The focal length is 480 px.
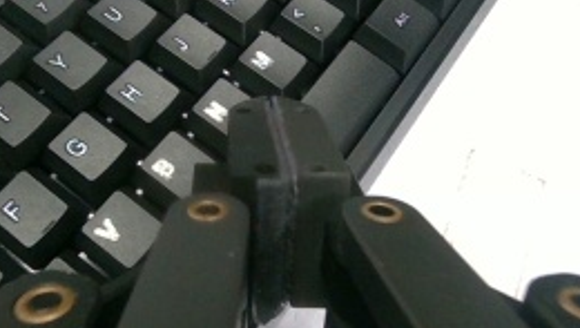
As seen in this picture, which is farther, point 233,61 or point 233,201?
point 233,61

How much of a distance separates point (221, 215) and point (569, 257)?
107 mm

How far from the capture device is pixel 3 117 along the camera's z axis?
10.4 centimetres

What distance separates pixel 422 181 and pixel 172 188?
0.236 ft

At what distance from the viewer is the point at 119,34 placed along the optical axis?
0.118m

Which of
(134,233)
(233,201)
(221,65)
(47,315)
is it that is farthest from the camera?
(221,65)

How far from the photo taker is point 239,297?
6.0cm

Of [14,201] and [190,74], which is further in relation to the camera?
[190,74]

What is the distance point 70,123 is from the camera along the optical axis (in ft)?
0.363

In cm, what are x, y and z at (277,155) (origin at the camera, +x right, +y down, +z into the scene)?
(-0.3, -0.2, 8.8)

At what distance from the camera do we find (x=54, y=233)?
0.319 feet

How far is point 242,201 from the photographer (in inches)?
3.24

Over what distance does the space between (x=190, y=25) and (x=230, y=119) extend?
3.9 centimetres

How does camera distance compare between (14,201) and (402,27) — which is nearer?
(14,201)

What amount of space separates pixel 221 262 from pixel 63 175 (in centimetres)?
5.7

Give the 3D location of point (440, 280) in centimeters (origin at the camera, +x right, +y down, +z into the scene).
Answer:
(2.0, 1.5, 6.6)

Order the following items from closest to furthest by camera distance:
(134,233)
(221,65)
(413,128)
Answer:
(134,233)
(221,65)
(413,128)

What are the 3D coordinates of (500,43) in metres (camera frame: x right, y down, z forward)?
(0.067, -0.039, 0.167)

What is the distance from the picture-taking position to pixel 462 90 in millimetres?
156

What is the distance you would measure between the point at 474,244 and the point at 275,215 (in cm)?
7.4

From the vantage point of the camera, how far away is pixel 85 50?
4.50 inches

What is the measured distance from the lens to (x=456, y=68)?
0.523 ft

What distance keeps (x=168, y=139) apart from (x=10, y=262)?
0.043m
